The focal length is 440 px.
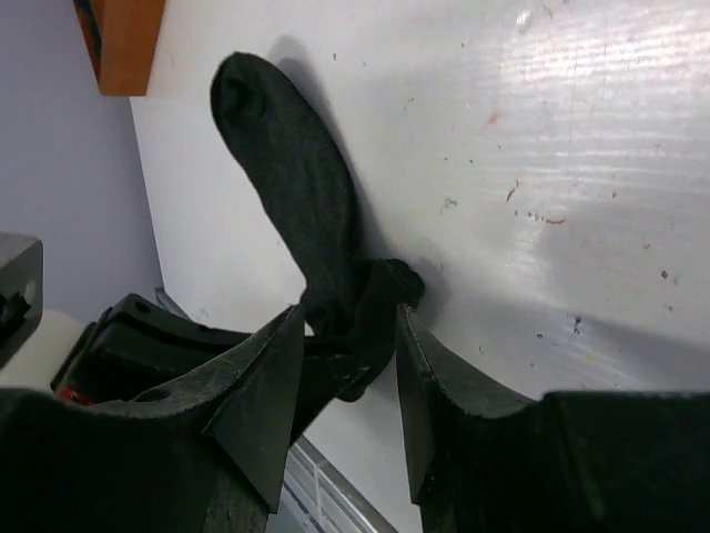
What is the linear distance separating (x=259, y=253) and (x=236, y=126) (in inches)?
4.33

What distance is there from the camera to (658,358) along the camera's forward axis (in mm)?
130

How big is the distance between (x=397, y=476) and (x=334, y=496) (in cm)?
10.2

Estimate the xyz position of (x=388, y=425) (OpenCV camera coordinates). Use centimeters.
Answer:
(1.5, 9.5, 25.7)

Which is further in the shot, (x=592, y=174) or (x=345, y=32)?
(x=345, y=32)

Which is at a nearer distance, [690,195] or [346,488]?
[690,195]

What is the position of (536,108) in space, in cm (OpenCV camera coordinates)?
(5.7, -5.2, 14.4)

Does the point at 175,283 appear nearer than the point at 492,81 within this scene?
No

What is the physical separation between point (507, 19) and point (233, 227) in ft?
0.977

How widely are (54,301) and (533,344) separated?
0.706 meters

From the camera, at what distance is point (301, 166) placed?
0.253m

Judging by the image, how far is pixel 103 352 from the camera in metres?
0.174

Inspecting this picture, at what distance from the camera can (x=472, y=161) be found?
0.169 meters

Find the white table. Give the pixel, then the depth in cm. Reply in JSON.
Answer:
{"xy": [577, 146], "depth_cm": 13.6}

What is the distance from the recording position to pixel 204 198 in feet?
1.424

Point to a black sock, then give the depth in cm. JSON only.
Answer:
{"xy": [298, 188], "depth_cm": 26.2}

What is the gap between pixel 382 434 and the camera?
26.6 centimetres

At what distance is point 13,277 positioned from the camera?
0.167 m

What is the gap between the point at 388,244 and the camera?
0.221 metres
